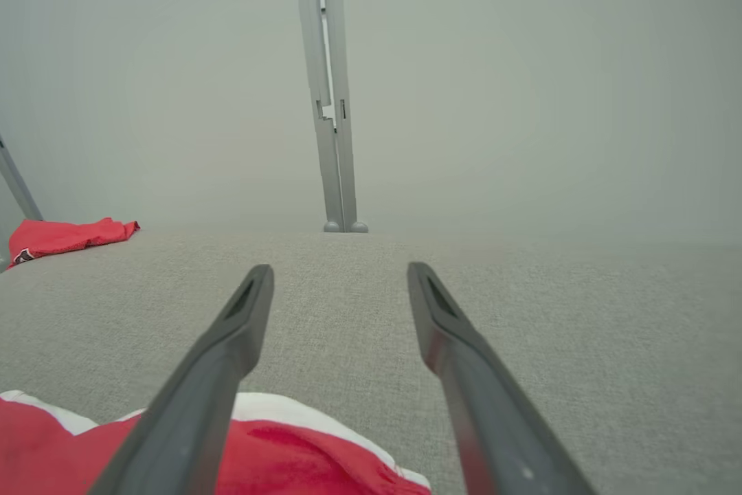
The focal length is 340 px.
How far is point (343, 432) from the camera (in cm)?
17.0
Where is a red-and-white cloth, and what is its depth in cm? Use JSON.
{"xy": [304, 438], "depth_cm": 16.3}
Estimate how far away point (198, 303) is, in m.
0.34
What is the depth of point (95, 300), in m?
0.37
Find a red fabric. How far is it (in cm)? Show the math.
Location: (42, 238)
Edges: (9, 245), (114, 220)
Apparent size = √((114 − 9)² + (245 − 220)²) = 108 px
Real size ≈ 18.2 cm
Depth = focal length × real size ÷ apparent size = 340 × 18.2 ÷ 108 = 57.3 cm
